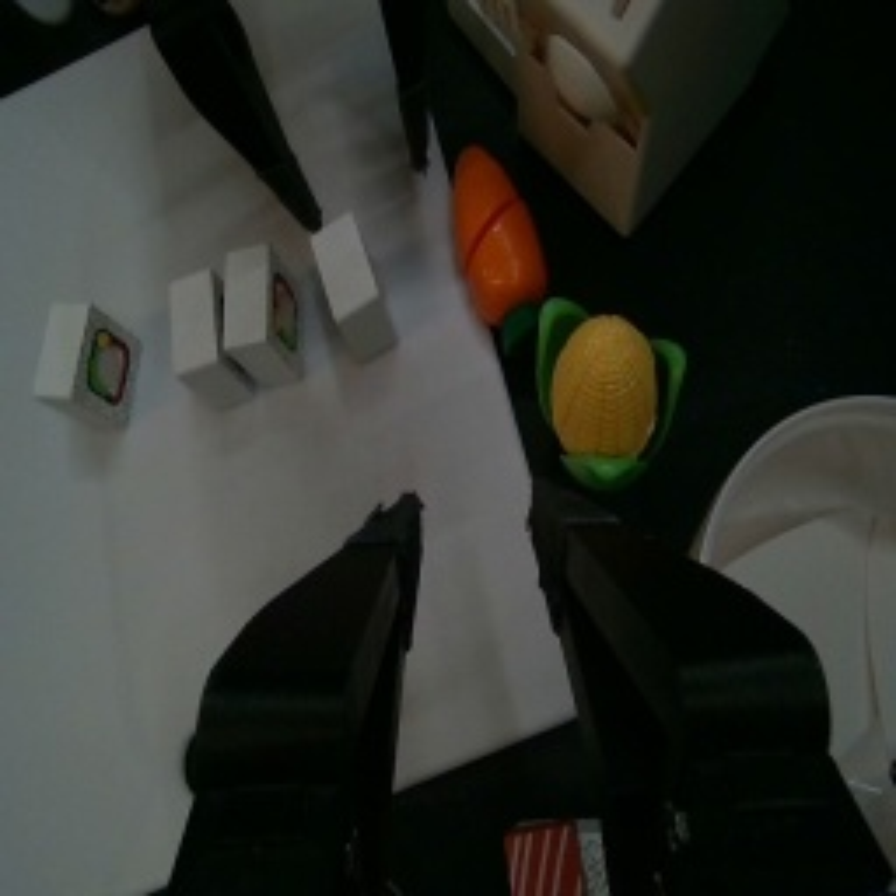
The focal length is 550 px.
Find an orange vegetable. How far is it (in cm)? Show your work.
Location: (495, 239)
Edge pixels: (457, 244), (530, 220)
Span in pixels = √((530 − 457)² + (244 − 220)²) = 77 px
True span ≈ 3.5 cm
Distance from the camera = focal length × true span ÷ span in pixels = 550 × 3.5 ÷ 77 = 25.0 cm
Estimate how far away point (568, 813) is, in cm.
22.1
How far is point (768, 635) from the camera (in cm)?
7.5
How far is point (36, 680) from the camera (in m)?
0.264
